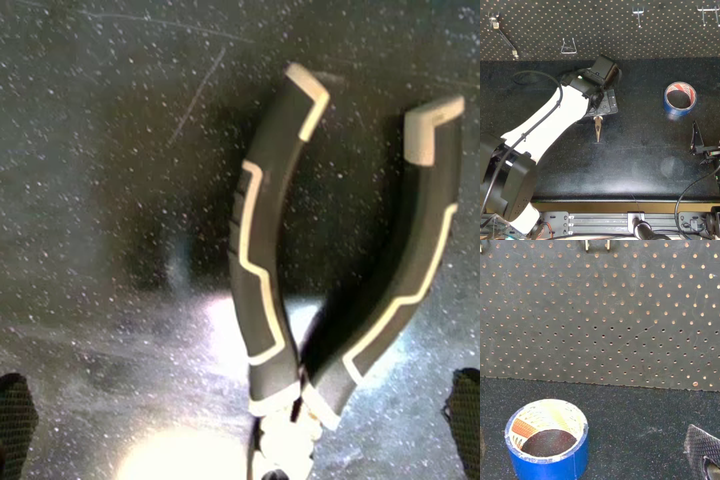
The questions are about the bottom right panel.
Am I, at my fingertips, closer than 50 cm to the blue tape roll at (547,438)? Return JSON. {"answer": true}
